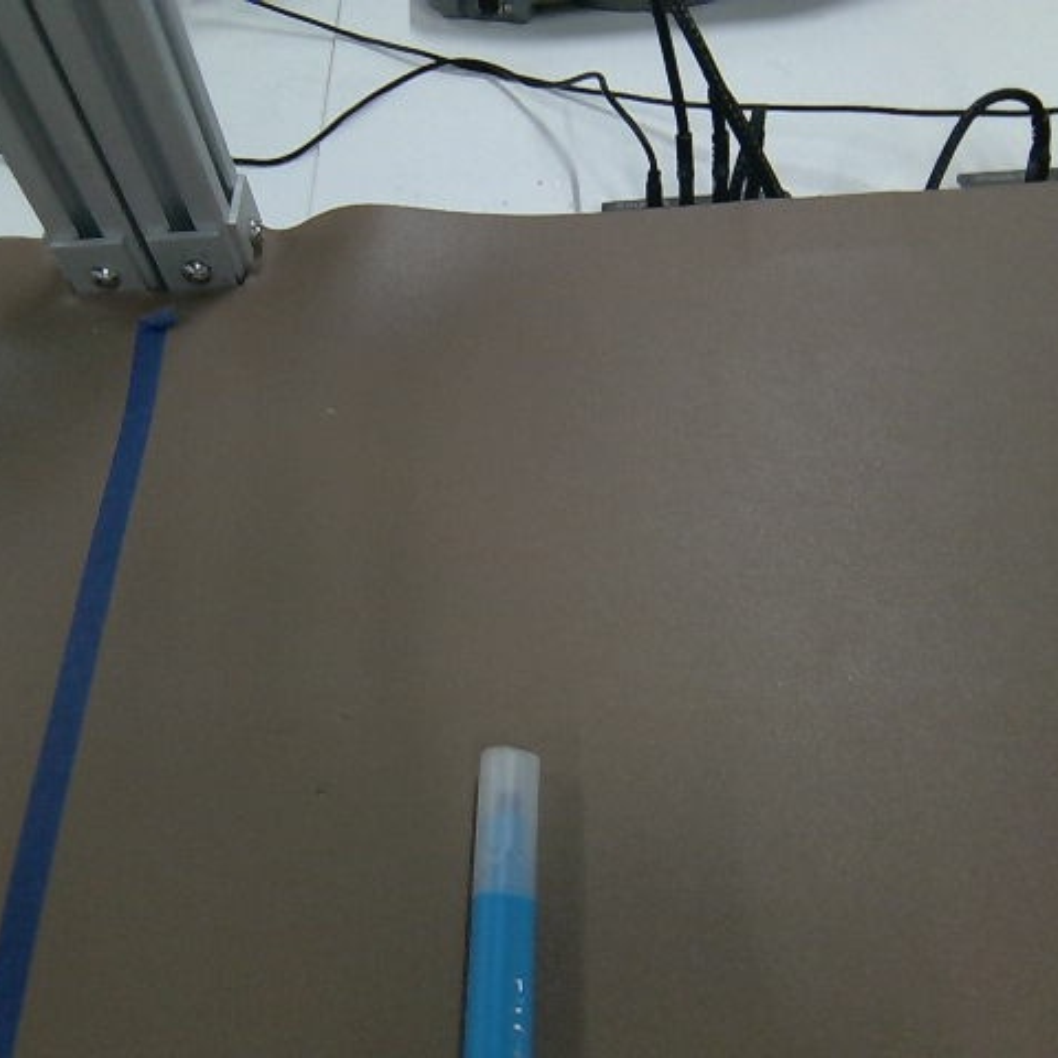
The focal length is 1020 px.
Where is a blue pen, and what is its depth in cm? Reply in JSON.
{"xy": [505, 816], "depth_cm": 24.8}
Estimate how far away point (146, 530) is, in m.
0.32
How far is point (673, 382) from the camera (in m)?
0.33
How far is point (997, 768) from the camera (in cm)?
25.7
